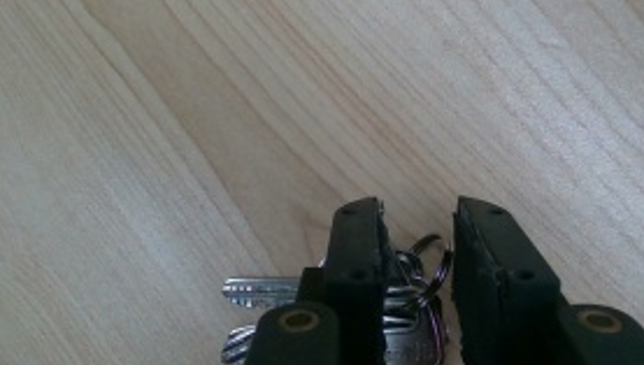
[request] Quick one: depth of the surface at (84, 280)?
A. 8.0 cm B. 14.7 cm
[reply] B.
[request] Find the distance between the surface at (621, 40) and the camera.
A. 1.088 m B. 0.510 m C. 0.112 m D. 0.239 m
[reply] C.
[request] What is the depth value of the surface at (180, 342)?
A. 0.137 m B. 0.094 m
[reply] A.
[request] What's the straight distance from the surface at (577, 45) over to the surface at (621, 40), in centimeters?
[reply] 1.0 cm
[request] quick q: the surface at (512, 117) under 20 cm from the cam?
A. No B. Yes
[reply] B.
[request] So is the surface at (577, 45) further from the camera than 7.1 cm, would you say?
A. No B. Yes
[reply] B.
